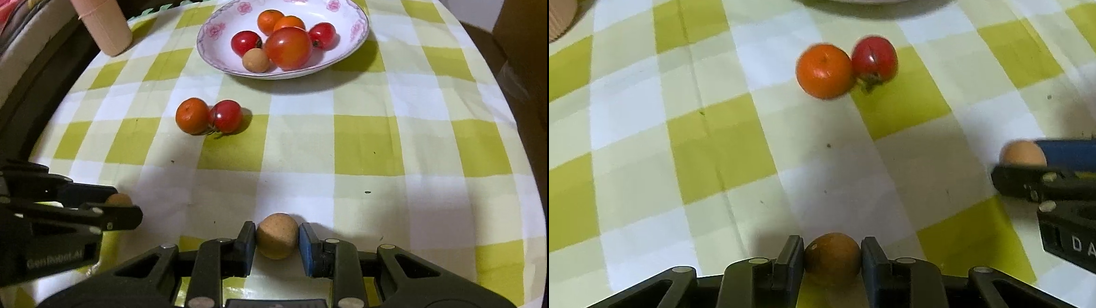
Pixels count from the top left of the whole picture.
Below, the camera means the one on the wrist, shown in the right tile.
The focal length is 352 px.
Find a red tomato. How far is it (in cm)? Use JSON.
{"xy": [875, 59], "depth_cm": 19.1}
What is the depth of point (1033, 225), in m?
0.179
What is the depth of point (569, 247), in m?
0.158
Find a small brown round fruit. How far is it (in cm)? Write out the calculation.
Pixel: (834, 258)
Opposite edges: (833, 233), (833, 286)
Apparent size = 286 − 233 = 53 px
True size ≈ 2.3 cm
Distance = focal length × true size / apparent size = 352 × 2.3 / 53 = 15.3 cm
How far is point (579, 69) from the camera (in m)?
0.205
